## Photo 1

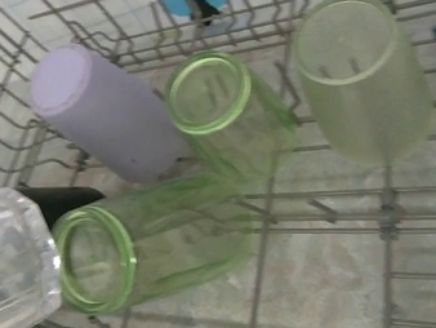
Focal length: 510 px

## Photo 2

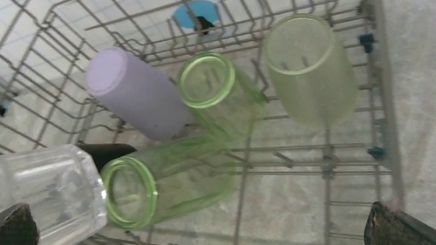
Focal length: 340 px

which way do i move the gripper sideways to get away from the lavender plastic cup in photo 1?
right
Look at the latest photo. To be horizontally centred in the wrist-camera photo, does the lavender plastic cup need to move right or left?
right
